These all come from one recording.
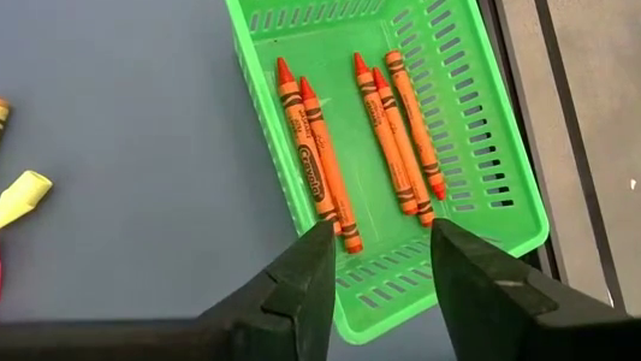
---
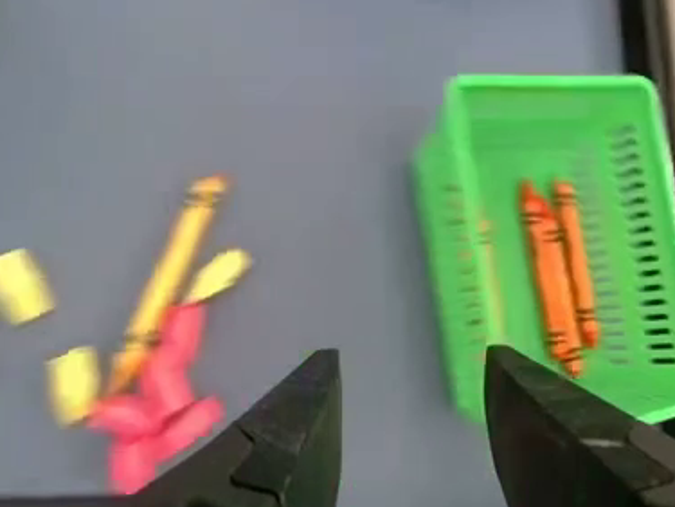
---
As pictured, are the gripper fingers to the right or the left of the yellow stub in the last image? Right.
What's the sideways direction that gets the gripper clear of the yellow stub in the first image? Right.
